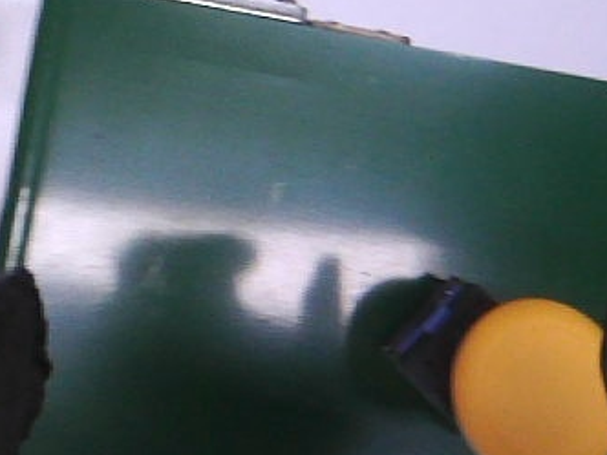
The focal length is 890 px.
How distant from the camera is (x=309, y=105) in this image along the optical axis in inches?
10.37

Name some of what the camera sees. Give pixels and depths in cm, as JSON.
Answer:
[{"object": "yellow button", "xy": [531, 390], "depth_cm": 20.7}, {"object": "green belt", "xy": [293, 134], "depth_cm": 26.3}]

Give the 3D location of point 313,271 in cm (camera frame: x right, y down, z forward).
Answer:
(0.3, 1.3, 26.3)

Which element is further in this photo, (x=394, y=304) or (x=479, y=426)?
(x=394, y=304)

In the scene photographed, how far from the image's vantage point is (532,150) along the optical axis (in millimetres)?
270

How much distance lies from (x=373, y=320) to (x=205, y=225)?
0.056 metres

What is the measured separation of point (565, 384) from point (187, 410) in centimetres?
10.6

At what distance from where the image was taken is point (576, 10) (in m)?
0.343

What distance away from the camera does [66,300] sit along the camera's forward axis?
0.256m

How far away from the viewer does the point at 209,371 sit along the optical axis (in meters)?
0.259

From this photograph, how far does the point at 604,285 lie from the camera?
27.2 cm

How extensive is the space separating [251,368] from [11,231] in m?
0.078

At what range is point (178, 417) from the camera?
0.846 feet

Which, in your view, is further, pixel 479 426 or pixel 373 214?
pixel 373 214

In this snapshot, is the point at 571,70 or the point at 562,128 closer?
the point at 562,128

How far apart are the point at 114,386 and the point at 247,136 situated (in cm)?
7.9

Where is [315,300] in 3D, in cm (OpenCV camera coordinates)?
(0.3, 2.1, 26.3)

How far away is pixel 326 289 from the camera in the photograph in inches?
10.36
